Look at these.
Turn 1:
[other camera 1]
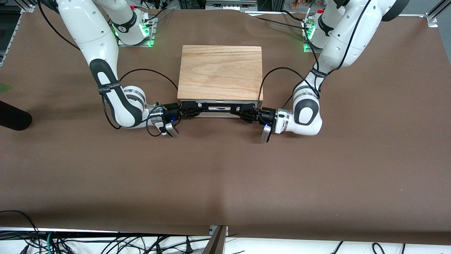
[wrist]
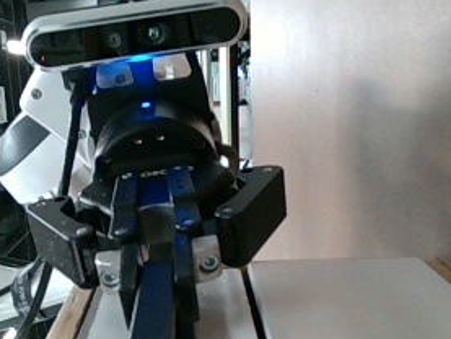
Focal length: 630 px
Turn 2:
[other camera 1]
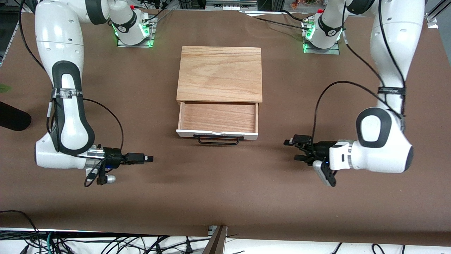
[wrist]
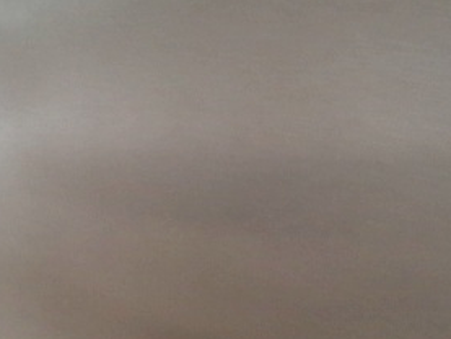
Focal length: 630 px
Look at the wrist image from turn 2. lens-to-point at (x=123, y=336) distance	34.1 centimetres
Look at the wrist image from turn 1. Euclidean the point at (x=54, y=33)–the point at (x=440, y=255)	24.5 centimetres
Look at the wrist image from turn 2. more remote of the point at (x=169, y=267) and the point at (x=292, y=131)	the point at (x=169, y=267)
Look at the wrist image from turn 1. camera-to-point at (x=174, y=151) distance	32.6 centimetres
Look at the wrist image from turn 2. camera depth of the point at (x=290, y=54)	25.4 centimetres
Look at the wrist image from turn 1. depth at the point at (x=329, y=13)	64.7 centimetres
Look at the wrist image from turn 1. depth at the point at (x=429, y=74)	39.3 centimetres
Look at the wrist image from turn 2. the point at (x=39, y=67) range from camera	38.5 centimetres
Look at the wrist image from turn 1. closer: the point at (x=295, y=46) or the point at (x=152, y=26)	the point at (x=152, y=26)
